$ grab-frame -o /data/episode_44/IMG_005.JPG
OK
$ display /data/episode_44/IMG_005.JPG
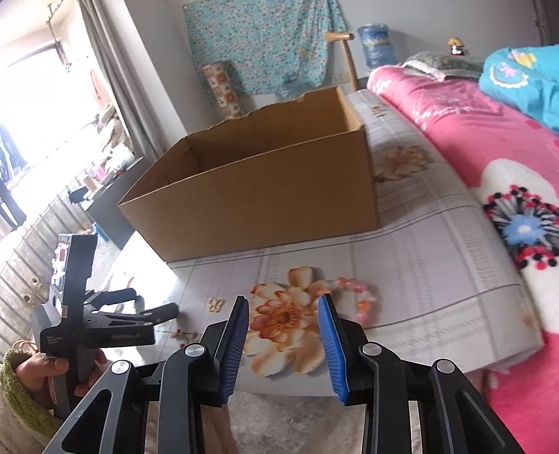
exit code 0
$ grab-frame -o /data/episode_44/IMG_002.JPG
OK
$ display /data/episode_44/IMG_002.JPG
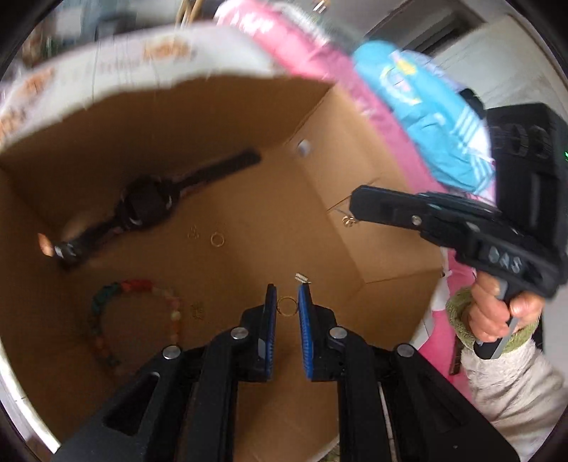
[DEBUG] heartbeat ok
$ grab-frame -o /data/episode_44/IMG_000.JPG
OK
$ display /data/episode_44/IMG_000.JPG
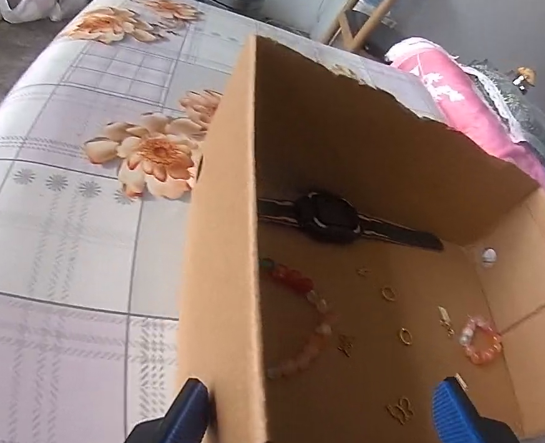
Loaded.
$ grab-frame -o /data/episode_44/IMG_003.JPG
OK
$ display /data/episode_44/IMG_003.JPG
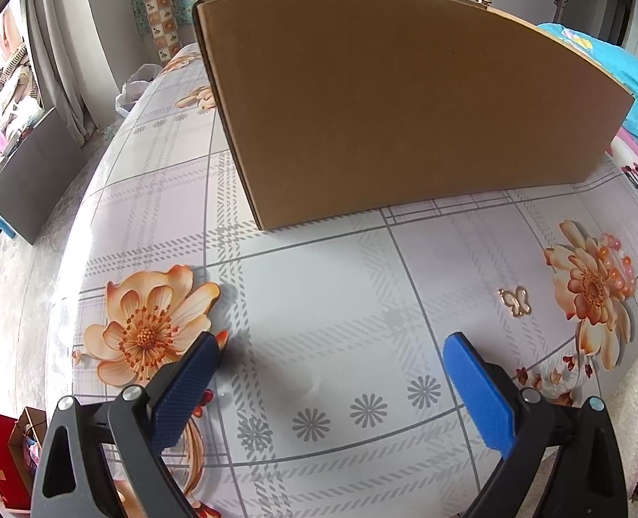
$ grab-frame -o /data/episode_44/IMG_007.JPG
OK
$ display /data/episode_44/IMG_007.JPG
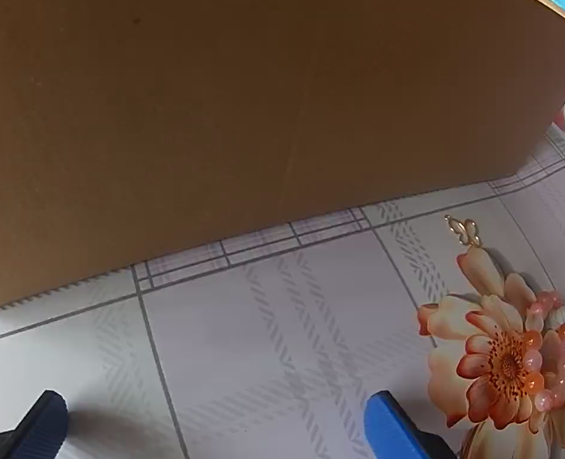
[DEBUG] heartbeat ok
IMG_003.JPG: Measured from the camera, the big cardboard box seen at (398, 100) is 8.6 cm away.
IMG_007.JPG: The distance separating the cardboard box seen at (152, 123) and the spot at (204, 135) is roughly 1.5 cm.
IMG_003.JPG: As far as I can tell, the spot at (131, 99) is 104.6 cm from the camera.
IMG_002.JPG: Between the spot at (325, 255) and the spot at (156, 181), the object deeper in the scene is the spot at (325, 255).
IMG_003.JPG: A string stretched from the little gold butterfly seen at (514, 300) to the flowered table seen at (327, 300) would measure 9.9 cm.
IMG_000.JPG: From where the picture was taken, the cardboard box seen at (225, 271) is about 13.1 cm away.
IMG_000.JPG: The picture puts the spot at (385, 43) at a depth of 94.6 cm.
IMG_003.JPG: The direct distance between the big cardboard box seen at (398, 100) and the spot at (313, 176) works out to 4.9 cm.
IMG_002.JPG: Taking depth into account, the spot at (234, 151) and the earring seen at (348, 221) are 14.7 cm apart.
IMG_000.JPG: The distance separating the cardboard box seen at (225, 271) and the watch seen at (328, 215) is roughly 16.3 cm.
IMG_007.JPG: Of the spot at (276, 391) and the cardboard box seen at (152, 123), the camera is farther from the spot at (276, 391).
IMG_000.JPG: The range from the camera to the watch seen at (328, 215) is 28.2 cm.
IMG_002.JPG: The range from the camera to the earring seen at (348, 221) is 24.1 cm.
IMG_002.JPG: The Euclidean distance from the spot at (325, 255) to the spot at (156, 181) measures 19.4 cm.
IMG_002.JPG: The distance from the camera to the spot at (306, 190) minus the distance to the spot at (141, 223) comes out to 10.3 cm.
